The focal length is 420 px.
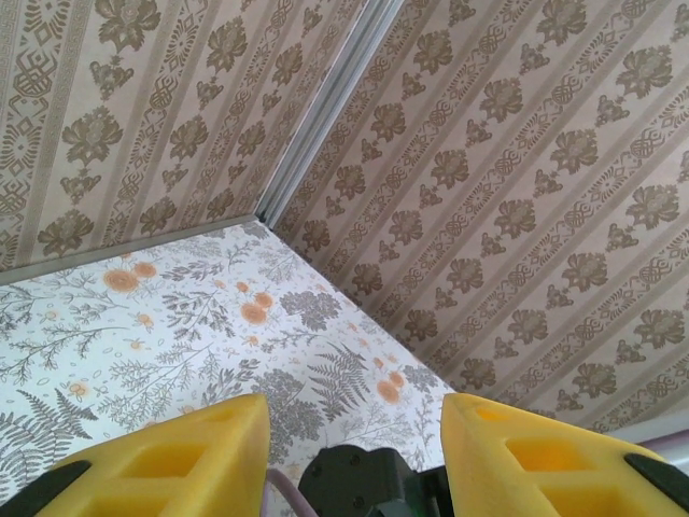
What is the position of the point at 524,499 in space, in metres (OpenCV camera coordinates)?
(0.023, 0.031, 0.054)

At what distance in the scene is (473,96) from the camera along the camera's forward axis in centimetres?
69.4

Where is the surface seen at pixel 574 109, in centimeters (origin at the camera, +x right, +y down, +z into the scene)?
(34.9, -23.1, 64.1)

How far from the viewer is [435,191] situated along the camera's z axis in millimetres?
757

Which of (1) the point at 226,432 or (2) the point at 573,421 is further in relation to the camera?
(2) the point at 573,421

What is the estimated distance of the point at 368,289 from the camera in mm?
859

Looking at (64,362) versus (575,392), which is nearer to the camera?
(64,362)

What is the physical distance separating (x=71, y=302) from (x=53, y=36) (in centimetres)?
27.1

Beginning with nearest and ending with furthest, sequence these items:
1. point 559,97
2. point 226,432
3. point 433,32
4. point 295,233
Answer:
1. point 226,432
2. point 559,97
3. point 433,32
4. point 295,233

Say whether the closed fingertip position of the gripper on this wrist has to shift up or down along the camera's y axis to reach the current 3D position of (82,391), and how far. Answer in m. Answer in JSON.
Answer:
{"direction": "down", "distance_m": 0.094}

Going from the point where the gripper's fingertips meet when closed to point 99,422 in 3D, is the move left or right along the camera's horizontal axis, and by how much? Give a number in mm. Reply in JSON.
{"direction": "left", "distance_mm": 234}

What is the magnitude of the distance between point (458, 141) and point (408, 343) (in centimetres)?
39.9

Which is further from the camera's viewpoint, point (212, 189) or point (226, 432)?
point (212, 189)

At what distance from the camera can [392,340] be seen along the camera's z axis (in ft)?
2.519

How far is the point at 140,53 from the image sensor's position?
1.418 ft

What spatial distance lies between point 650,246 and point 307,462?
596 millimetres

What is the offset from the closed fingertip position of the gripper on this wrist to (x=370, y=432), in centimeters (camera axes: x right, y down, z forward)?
(2.9, 19.9, 47.0)

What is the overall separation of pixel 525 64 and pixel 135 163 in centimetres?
59.3

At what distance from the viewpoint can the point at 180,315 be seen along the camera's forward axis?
0.541 meters

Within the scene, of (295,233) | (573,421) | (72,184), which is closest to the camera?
(72,184)

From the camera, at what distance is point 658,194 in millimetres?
622

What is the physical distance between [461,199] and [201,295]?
1.512 ft

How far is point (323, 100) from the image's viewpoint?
2.558ft

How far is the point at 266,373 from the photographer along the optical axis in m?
0.545

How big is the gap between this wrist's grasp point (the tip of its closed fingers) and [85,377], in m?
0.421

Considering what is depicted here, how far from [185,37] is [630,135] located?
2.050 feet

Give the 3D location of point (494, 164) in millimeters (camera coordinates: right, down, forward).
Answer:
(247, -160, 706)
